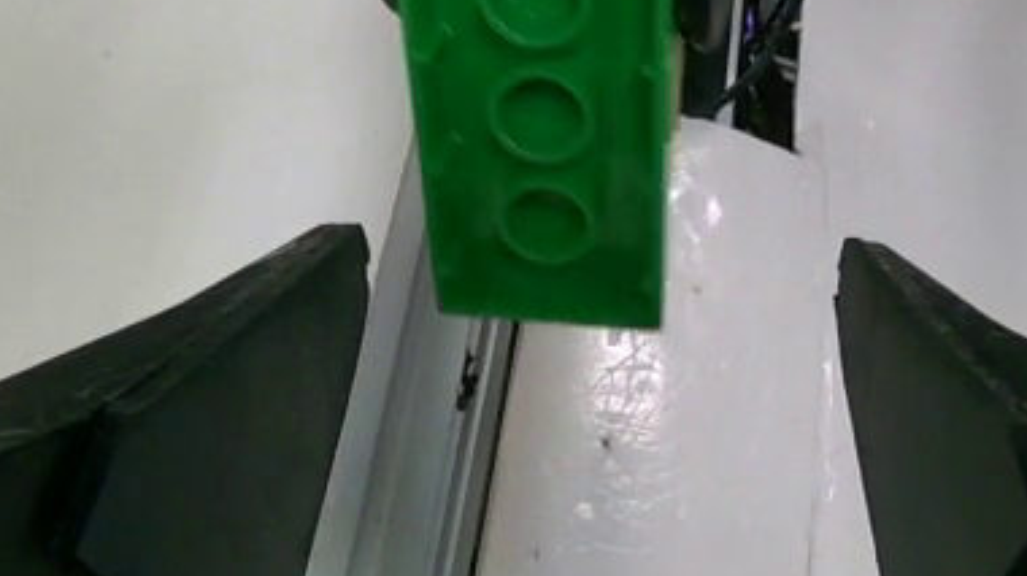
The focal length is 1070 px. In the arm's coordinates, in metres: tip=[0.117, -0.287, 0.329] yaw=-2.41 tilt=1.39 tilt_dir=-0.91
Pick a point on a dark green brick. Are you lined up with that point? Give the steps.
Dark green brick: at (536, 90)
Where the gripper would land if it went straight down: (594, 258)
Gap right in the image ≈ -0.015 m
Gap up in the image ≈ 0.011 m
Image right, in the arm's axes = (cos(yaw), sin(yaw)) = (cos(-2.41), sin(-2.41)) = (-0.744, -0.668)
Image up, in the arm's axes = (-sin(yaw), cos(yaw)) = (0.668, -0.744)
Move = gap right × image right + gap up × image up = -0.015 × (-0.744, -0.668) + 0.011 × (0.668, -0.744) = (0.019, 0.002) m
Goal = tip + move = (0.117, -0.287) + (0.019, 0.002) = (0.136, -0.285) m
Distance to move = √(0.019² + 0.002²) = 0.019 m
Lined up (within 0.02 m)? 0.019 < 0.02, so yes
